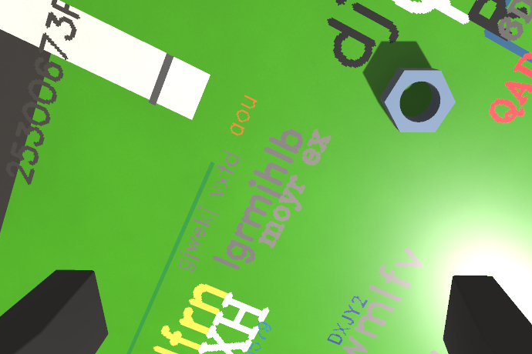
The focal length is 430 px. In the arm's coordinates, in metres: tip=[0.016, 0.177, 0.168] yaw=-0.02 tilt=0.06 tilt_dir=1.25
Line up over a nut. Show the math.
Nut: at (435, 107)
Spot straight below the gripper: (293, 167)
Error right in the image ≈ 0.061 m
Error up in the image ≈ 0.030 m
Image right, in the arm's axes = (cos(yaw), sin(yaw)) = (cos(-0.02), sin(-0.02)) = (1.000, -0.020)
Image up, in the arm's axes = (-sin(yaw), cos(yaw)) = (0.020, 1.000)
Move = error right * image right + error up * image up = 0.061 * (1.000, -0.020) + 0.030 * (0.020, 1.000) = (0.062, 0.029) m
Target = tip + move = (0.016, 0.177) + (0.062, 0.029) = (0.078, 0.206) m
Distance to move = sqrt(0.062^2 + 0.029^2) = 0.068 m
Lined up to begin with (within 0.02 m)? 0.068 >= 0.02, so no
